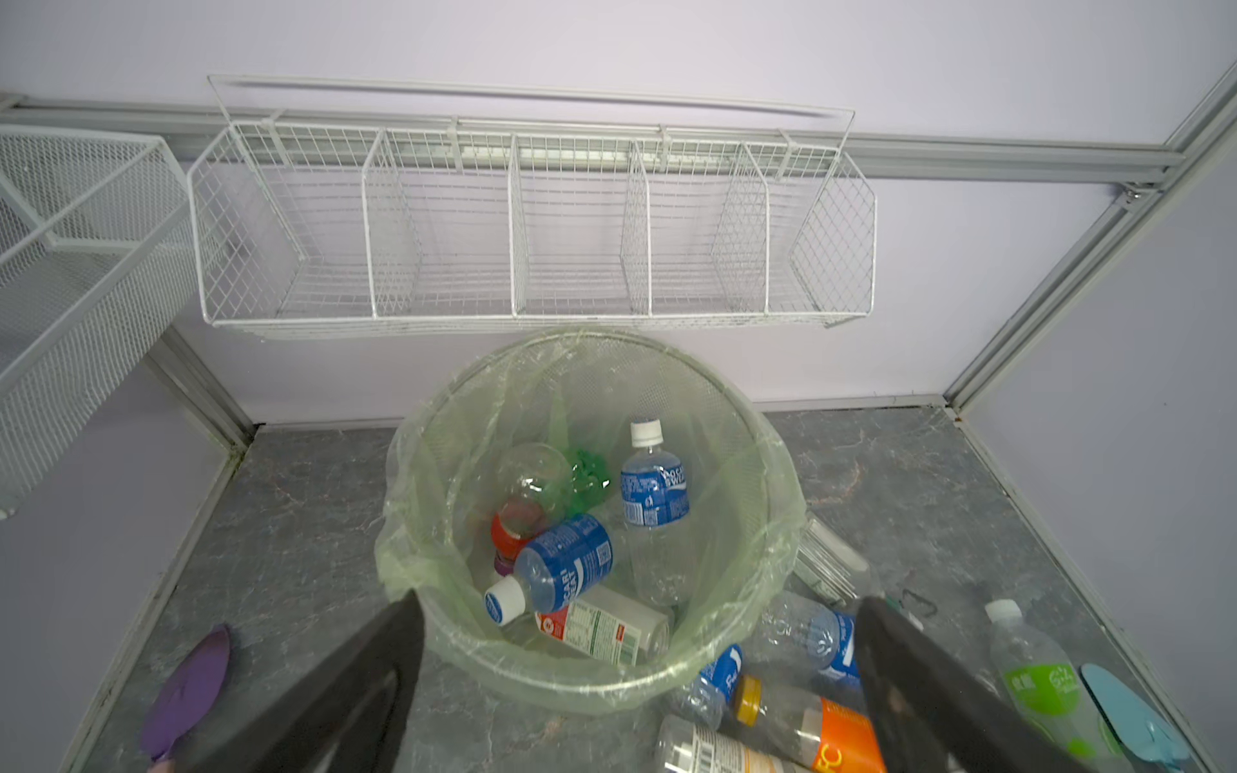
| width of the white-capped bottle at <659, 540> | 6.1 centimeters |
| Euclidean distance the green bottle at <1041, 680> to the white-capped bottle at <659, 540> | 43.5 centimeters |
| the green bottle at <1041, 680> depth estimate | 45.7 centimeters |
